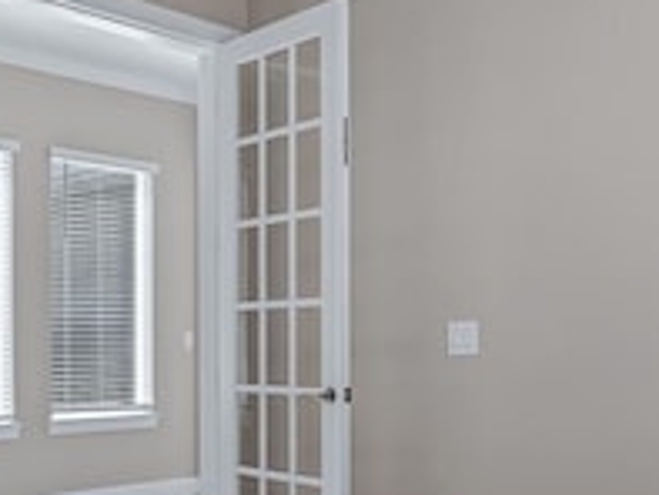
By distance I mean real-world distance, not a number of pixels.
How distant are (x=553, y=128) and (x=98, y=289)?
150 inches

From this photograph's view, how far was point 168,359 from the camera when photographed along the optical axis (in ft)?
22.2

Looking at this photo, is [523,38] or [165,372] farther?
[165,372]

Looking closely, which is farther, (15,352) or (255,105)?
(15,352)

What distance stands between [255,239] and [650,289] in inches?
63.3

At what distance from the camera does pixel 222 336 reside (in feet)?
13.6

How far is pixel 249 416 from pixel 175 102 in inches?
135

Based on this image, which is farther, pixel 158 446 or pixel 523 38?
pixel 158 446

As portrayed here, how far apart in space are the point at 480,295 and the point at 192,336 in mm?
3760

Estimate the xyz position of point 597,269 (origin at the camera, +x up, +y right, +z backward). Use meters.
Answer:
(-0.08, 0.86, -3.32)

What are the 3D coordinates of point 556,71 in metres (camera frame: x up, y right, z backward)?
(0.57, 0.74, -3.46)

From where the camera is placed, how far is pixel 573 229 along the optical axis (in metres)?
3.38

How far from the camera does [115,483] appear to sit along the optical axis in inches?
248

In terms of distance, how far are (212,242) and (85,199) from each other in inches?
95.4

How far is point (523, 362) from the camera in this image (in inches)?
136

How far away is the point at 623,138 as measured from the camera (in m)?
3.30

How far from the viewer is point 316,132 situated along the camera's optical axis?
3.87m

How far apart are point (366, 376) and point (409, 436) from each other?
306 mm

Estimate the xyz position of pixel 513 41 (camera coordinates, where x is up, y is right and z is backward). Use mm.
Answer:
(699, 617, -3576)

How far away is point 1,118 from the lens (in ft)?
19.1

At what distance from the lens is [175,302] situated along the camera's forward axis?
6862 mm
